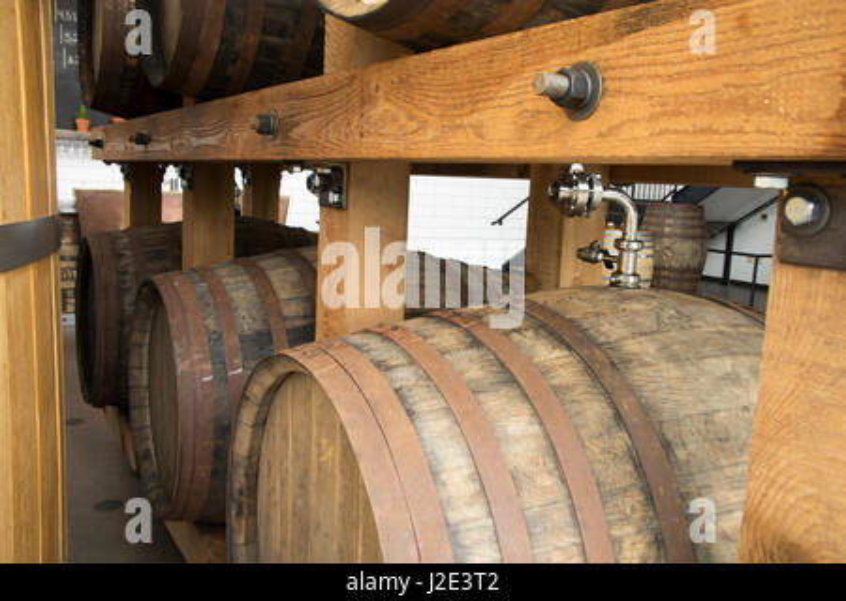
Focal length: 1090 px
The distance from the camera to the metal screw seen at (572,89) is 1.30 meters.
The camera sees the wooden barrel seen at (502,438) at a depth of 1.52 meters.
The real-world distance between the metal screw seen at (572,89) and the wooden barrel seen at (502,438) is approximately 0.50 meters.
